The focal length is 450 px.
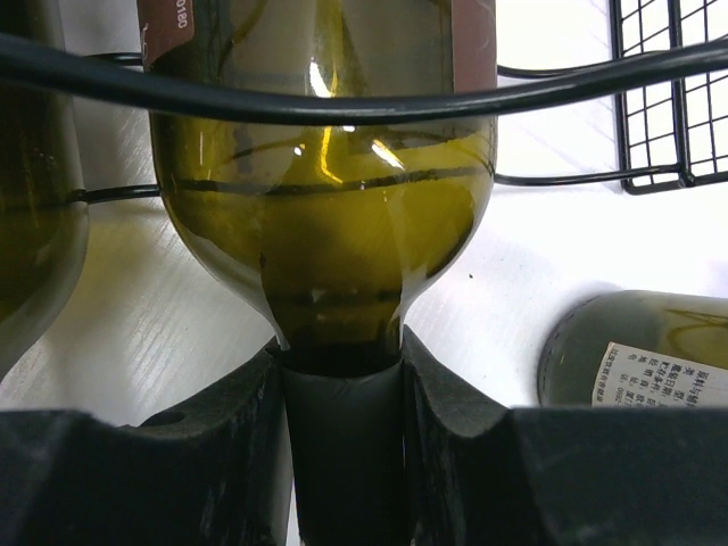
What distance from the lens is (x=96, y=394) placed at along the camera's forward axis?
0.142 m

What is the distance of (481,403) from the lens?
0.085 m

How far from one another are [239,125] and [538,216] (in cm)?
13.8

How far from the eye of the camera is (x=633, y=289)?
0.637 ft

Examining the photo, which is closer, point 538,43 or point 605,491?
point 605,491

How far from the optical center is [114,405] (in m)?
0.143

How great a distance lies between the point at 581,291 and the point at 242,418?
158mm

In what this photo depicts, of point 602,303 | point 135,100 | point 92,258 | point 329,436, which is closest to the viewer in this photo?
point 135,100

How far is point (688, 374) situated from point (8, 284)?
0.162m

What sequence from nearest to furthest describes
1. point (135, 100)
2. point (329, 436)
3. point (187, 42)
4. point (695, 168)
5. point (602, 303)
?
point (135, 100) < point (187, 42) < point (329, 436) < point (602, 303) < point (695, 168)

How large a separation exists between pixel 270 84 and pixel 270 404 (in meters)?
0.063

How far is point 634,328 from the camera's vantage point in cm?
14.7

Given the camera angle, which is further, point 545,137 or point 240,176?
point 545,137

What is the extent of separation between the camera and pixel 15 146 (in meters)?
0.078

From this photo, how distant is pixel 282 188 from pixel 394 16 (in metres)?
0.035

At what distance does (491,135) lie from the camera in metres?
0.094

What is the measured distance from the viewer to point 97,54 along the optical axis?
137 millimetres

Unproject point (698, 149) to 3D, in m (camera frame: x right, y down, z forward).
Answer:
(0.151, -0.057, 0.200)

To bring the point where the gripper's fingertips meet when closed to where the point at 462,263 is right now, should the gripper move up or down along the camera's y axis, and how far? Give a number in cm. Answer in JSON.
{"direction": "up", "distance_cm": 2.4}

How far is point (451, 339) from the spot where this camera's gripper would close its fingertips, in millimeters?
45

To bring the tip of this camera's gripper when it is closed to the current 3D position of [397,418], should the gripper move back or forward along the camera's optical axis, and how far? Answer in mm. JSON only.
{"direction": "back", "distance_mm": 43}

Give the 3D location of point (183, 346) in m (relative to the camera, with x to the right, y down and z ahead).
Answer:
(-0.061, 0.024, 0.148)

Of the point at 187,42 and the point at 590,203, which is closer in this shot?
the point at 187,42

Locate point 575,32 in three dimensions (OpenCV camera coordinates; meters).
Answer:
(0.085, -0.099, 0.181)

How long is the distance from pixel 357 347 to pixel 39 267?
65 millimetres

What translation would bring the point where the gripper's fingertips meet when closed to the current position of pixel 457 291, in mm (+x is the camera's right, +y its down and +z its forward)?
(41, -13, 23)

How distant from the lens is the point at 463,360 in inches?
6.86
